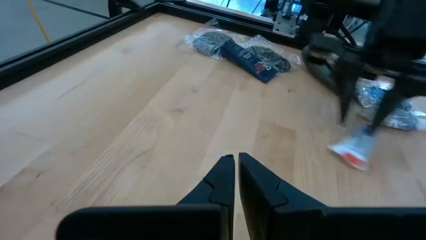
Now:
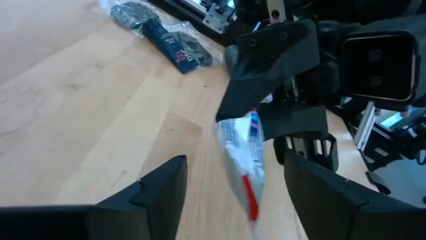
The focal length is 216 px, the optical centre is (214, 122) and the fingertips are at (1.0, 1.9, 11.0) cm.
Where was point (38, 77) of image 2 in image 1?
[155, 108]
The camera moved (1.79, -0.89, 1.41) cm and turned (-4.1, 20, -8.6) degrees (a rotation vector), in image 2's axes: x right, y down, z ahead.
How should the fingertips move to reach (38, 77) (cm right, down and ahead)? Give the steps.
In image 1: (155, 108)
Lens distortion: small
With the camera's turn undone = (155, 108) rotated by (4.1, -20, 8.6) degrees = (65, 72)
Shift in x = 65 - 38 = 27 px
Pixels from centre = 65 - 214 = -149 px
Depth = (focal length * move right - pixels from centre * move ahead) / shift = (216 * 1.79 - (-149) * 1.41) / 27 = (386.64 - (-210.09)) / 27 = 596.73 / 27 = 22.1 cm
Right of the camera ~ -18.2 cm
Down from the camera ~ -4.6 cm
From the fingertips = (right, down, depth) - fingertips = (-18.2, -4.6, 22.1) - (1.0, 1.9, 11.0) = (-19.2, -6.5, 11.1) cm
Between the fingers? no
